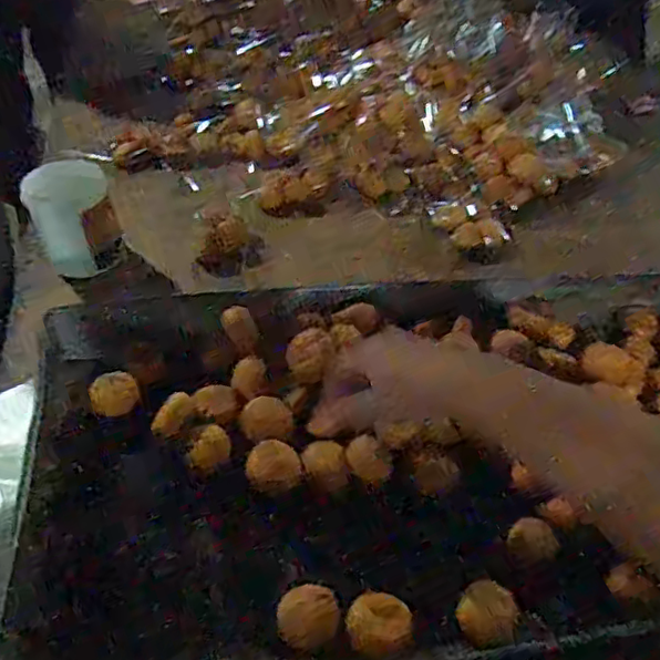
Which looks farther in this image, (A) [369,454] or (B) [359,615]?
(A) [369,454]

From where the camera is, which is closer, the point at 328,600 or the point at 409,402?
the point at 328,600

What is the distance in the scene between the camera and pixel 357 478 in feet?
1.93

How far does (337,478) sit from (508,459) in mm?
150

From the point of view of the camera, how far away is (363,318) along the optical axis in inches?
25.53

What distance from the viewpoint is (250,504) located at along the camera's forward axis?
1.923 feet

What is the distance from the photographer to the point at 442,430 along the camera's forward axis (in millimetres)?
581

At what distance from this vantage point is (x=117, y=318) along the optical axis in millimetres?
651

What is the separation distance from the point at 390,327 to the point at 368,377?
0.200ft

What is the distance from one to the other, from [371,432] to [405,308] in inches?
5.19

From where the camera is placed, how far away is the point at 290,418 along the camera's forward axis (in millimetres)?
616

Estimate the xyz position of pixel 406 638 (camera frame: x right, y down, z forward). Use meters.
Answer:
(0.057, 0.228, 0.492)

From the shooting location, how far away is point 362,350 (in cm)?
64.4

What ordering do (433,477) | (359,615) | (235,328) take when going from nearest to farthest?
(359,615) < (433,477) < (235,328)

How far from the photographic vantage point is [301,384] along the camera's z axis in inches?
24.88

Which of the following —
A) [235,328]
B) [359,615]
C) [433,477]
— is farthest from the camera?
[235,328]

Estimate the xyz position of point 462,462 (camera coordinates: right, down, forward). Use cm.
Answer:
(11.3, 11.3, 56.9)

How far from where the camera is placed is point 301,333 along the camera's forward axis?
0.65 m

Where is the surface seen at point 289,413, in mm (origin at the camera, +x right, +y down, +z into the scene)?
(-38, 78, 619)

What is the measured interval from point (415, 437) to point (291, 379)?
0.430ft

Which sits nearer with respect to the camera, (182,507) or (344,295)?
(182,507)

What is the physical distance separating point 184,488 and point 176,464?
2.2 cm

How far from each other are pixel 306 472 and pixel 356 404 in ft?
0.25
